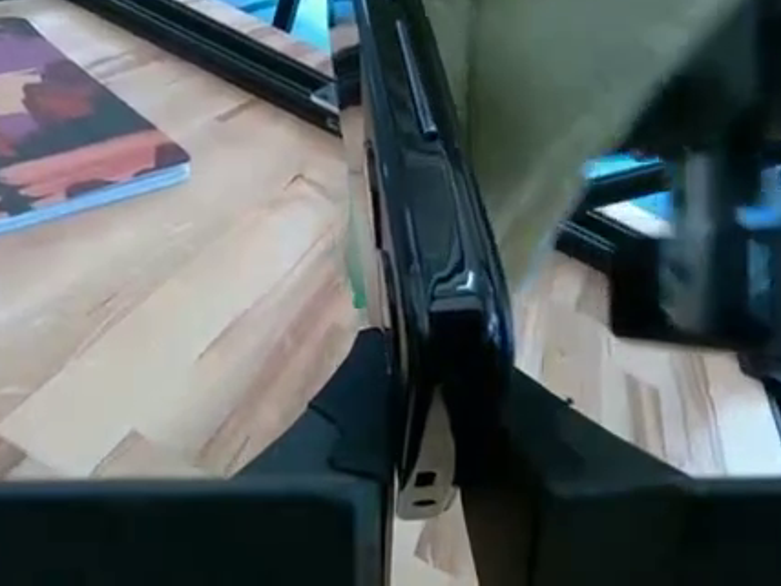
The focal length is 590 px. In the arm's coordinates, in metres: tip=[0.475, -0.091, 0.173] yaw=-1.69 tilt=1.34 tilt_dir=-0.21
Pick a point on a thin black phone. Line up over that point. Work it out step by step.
Thin black phone: at (420, 276)
Going straight down, the gripper lands: below the image
Offset right in the image: about -0.016 m
Offset up in the image: about -0.022 m, after correcting for the viewing angle (in raw pixels, the point is above the landing spot)
Image right, in the arm's axes = (cos(yaw), sin(yaw)) = (cos(-1.69), sin(-1.69)) = (-0.119, -0.993)
Image up, in the arm's axes = (-sin(yaw), cos(yaw)) = (0.993, -0.119)
Move = offset right * image right + offset up * image up = -0.016 * (-0.119, -0.993) + (-0.022) * (0.993, -0.119) = (-0.020, 0.019) m
New position = tip + move = (0.475, -0.091) + (-0.020, 0.019) = (0.455, -0.072) m
Length of the move = sqrt((-0.020)^2 + 0.019^2) = 0.028 m
Lined up before the move (within 0.02 m)? 0.028 >= 0.02, so no
